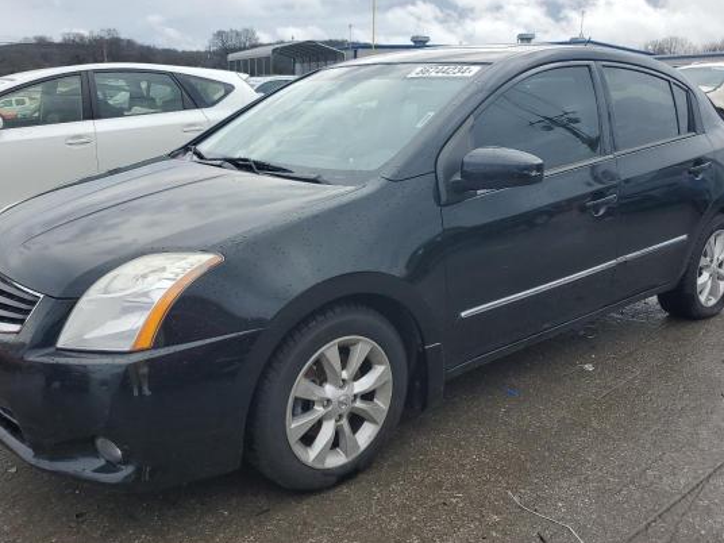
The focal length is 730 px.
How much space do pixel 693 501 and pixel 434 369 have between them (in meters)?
1.05

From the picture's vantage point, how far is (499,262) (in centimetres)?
307

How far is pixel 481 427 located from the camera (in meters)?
3.21

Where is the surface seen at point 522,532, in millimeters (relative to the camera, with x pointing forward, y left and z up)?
(2443, -538, -879)

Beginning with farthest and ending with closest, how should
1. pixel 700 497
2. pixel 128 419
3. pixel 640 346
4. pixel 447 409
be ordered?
pixel 640 346, pixel 447 409, pixel 700 497, pixel 128 419

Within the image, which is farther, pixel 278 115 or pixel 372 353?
pixel 278 115

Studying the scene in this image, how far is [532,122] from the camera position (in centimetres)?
333

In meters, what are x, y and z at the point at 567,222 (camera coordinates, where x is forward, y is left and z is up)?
(3.34, -0.94, 0.23)

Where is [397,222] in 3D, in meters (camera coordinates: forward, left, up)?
(2.72, -0.13, 0.18)

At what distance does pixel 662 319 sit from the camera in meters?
4.68

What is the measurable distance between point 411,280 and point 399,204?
288 mm

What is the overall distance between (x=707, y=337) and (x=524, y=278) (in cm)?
181

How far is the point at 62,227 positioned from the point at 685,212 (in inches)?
127

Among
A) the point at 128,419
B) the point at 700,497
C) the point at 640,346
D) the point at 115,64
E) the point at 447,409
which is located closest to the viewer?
the point at 128,419

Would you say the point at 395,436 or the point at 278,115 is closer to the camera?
the point at 395,436

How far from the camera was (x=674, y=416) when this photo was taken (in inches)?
130

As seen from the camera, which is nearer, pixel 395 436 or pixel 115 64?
pixel 395 436

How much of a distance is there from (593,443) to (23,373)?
222 cm

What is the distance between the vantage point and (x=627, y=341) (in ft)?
14.2

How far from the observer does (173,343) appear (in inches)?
86.2

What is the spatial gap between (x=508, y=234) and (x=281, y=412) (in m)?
1.27

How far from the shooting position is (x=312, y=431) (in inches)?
103

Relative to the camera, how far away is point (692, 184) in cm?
408
